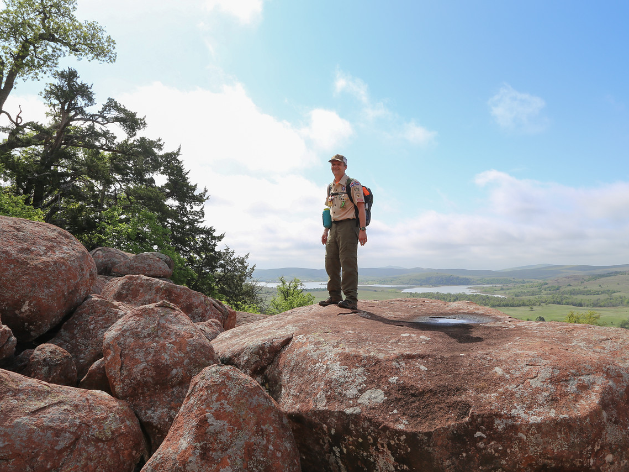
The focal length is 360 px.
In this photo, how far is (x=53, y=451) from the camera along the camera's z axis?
3.82 meters

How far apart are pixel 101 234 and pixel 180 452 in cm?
2758

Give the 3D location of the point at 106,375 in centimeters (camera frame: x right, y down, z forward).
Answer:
(-294, 197, 516)

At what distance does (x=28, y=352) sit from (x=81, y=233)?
2422cm

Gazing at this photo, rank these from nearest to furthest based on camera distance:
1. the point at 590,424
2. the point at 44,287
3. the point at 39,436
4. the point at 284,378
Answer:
the point at 590,424 → the point at 39,436 → the point at 284,378 → the point at 44,287

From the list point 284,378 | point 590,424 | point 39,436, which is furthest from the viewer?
point 284,378

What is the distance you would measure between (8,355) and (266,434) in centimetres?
435

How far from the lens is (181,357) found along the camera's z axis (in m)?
5.03

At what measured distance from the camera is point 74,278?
24.0 ft

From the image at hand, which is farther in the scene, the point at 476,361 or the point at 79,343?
the point at 79,343

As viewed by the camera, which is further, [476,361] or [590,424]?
[476,361]

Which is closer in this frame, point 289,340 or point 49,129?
point 289,340

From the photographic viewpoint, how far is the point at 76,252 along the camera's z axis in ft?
25.3

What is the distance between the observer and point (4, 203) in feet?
62.8

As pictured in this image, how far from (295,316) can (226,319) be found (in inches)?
207

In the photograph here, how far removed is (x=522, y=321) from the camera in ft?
20.2

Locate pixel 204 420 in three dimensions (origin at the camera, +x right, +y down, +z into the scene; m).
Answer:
(-1.16, 1.95, 3.80)

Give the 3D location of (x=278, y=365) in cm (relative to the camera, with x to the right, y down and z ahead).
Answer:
(-51, 188, 517)

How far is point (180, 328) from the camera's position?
17.7 ft

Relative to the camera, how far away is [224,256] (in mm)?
39242

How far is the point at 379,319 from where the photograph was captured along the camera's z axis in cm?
676

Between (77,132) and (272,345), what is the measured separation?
31747 millimetres

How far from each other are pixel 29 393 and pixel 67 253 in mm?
3979
